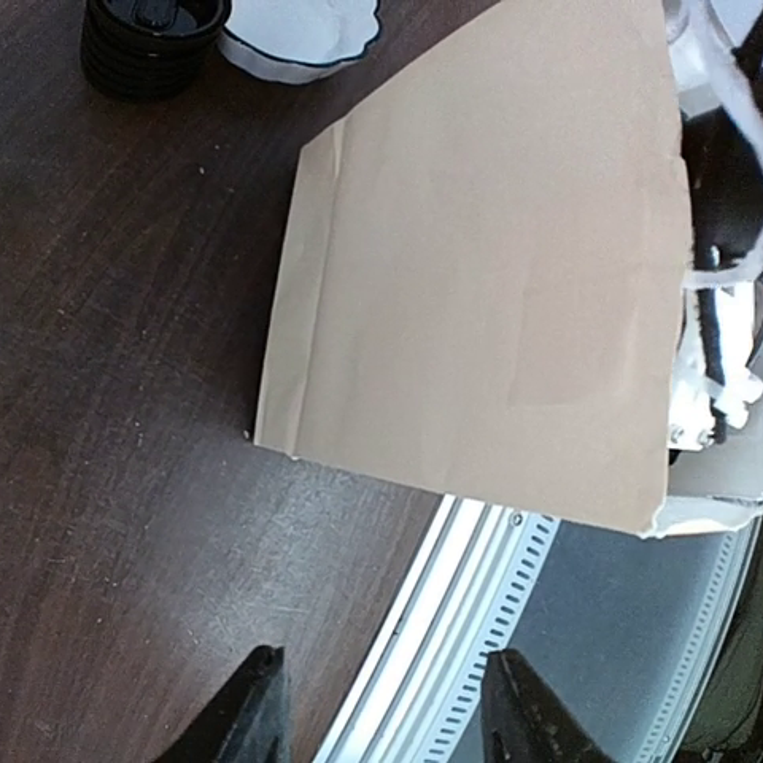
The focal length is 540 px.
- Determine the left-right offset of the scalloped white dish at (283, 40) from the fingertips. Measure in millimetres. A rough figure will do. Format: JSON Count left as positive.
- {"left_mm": 80}
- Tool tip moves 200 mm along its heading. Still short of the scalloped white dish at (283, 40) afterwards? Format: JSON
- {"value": true}
